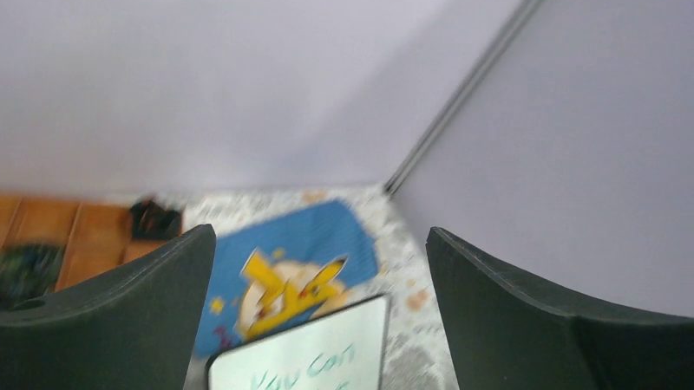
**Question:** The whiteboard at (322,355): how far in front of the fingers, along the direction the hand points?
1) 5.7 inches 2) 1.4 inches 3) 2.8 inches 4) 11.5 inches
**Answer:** 3) 2.8 inches

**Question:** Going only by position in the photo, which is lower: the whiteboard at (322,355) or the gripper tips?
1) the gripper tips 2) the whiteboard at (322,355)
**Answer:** 2) the whiteboard at (322,355)

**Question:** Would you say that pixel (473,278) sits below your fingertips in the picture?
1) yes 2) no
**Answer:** 1) yes

